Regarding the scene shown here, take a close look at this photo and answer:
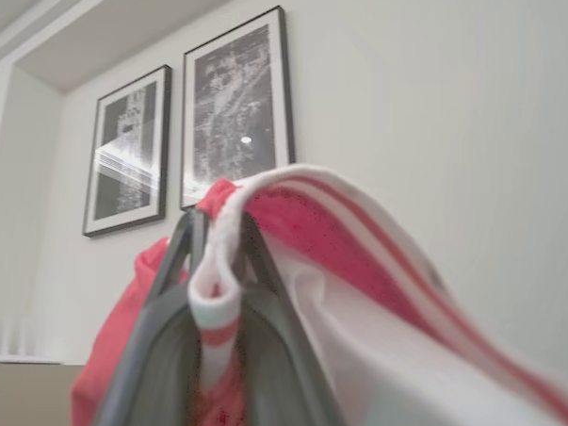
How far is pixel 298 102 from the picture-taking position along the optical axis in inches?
49.23

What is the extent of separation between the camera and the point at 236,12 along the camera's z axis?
4.878 ft

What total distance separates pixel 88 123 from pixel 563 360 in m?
1.812

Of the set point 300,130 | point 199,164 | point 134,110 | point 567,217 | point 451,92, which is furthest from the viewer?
point 134,110

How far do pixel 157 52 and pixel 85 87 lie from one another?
0.508 metres

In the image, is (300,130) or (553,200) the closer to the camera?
(553,200)

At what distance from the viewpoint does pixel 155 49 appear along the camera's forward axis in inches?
67.84

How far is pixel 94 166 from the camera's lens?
1.746 meters

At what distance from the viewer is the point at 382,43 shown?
1163 mm

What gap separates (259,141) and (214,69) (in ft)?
1.213

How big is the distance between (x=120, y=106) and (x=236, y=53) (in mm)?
608

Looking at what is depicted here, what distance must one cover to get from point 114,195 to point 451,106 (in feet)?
3.791

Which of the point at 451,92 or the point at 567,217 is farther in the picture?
the point at 451,92

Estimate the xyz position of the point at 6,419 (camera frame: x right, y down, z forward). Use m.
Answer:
(-0.800, 0.603, 1.239)

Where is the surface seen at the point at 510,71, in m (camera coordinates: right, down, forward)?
(0.458, -0.291, 0.991)

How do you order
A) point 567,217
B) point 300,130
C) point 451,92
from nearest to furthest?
point 567,217, point 451,92, point 300,130

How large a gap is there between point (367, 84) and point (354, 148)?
16.9 centimetres

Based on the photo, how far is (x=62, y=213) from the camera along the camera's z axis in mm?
1807

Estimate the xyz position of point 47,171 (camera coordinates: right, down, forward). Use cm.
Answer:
(-104.7, -18.4, 190.6)

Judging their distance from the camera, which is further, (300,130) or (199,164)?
(199,164)

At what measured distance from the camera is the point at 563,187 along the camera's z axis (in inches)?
35.00

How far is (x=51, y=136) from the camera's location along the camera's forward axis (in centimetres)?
195.2

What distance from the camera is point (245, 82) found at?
138.1 centimetres
